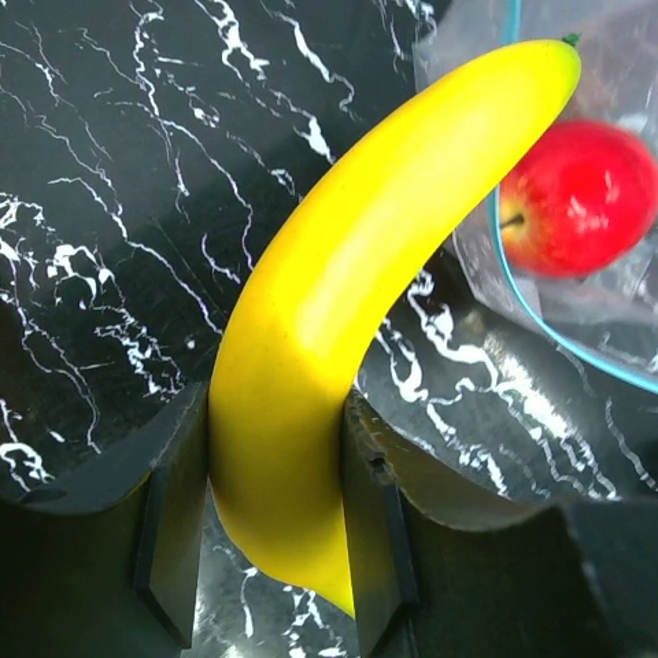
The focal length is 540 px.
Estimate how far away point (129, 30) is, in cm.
37.6
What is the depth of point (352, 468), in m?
0.109
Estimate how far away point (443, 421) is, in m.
0.359
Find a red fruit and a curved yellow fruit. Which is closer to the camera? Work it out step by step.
Red fruit: at (581, 198), depth ~ 24.0 cm
Curved yellow fruit: at (320, 291), depth ~ 11.9 cm
Comparison: 11.9 < 24.0
Answer: curved yellow fruit
